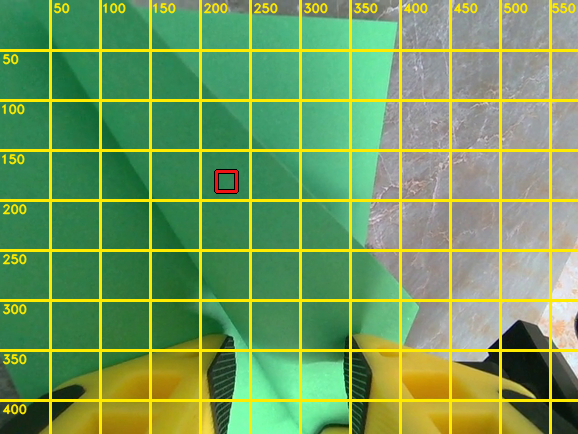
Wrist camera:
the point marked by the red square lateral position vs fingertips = left by 1cm
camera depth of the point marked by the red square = 6cm
